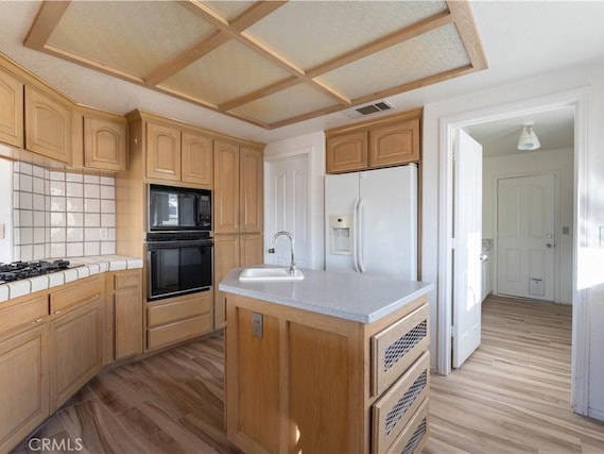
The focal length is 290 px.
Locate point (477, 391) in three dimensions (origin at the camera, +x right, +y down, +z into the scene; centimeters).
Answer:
(133, 125, 227)

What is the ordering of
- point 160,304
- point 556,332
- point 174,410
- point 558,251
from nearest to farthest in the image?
1. point 174,410
2. point 160,304
3. point 556,332
4. point 558,251

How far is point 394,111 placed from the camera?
2.68m

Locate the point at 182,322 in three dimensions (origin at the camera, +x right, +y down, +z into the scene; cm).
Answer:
(-121, 96, 294)

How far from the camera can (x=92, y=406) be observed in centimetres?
201

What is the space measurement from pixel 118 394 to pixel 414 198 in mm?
2831

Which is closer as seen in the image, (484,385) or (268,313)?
(268,313)

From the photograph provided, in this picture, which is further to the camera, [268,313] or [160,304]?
[160,304]

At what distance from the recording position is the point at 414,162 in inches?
105

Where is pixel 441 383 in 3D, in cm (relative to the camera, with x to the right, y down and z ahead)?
(112, 125, 239)

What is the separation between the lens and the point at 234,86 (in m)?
2.20

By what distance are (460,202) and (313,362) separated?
2000 millimetres

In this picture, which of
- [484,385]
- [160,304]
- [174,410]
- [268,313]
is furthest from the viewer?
[160,304]

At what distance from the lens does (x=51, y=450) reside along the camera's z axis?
5.33ft

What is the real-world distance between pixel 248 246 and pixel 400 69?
8.15ft

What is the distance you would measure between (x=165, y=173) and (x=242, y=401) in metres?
2.13

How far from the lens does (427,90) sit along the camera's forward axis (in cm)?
230

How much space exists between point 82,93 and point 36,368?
1.94m

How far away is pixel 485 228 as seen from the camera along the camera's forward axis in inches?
207

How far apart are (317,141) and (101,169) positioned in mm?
2143

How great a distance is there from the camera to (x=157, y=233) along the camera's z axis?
275 centimetres

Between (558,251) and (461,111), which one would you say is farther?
(558,251)

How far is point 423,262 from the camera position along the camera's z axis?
2616mm
